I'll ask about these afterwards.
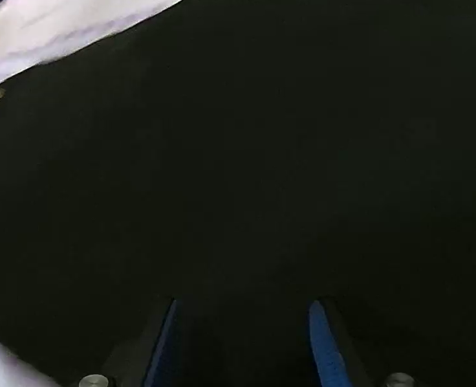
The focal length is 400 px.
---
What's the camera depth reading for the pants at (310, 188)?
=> 146 millimetres
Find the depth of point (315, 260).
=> 135 millimetres
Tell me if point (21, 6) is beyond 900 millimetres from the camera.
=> no
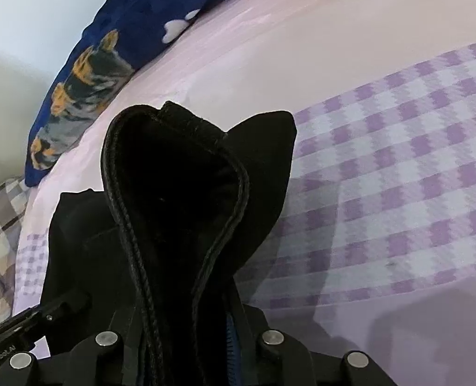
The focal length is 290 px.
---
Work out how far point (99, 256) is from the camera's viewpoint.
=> 207 millimetres
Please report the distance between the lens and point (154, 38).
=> 364 millimetres
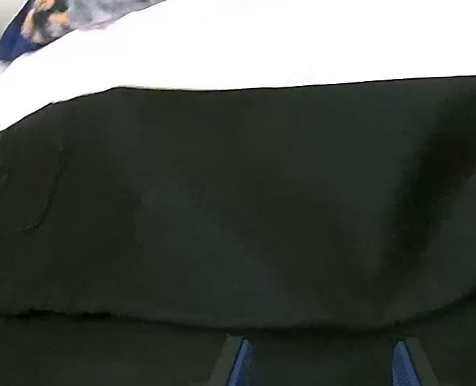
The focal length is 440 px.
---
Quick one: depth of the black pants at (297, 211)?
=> 219 millimetres
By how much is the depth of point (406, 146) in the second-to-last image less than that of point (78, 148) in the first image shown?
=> 52 millimetres
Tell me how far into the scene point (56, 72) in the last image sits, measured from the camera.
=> 503 millimetres
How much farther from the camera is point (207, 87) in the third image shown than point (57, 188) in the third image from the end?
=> 124 millimetres
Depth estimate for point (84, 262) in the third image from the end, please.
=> 179 millimetres
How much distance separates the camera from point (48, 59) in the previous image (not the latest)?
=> 501 millimetres
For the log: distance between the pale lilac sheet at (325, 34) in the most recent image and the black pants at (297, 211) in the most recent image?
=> 166 millimetres
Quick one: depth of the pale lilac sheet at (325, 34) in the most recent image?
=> 314 millimetres
